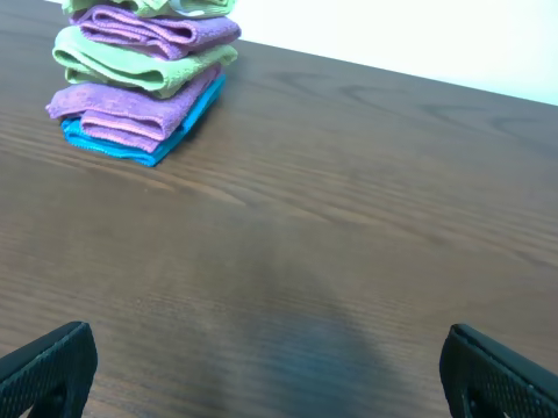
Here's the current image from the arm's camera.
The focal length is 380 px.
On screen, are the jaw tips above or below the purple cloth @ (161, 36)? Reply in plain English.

The jaw tips appear below the purple cloth @ (161, 36) in the photo.

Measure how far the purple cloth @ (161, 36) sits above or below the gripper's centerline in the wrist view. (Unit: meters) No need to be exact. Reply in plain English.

To bring the jaws onto the purple cloth @ (161, 36) vertically in the wrist view, the gripper should travel 0.06 metres up.

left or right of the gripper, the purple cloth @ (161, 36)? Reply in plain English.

With the gripper as reference, the purple cloth @ (161, 36) sits to the left.

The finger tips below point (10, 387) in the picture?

No.

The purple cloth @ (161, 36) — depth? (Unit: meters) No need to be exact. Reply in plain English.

The range from the camera to the purple cloth @ (161, 36) is 0.31 metres.

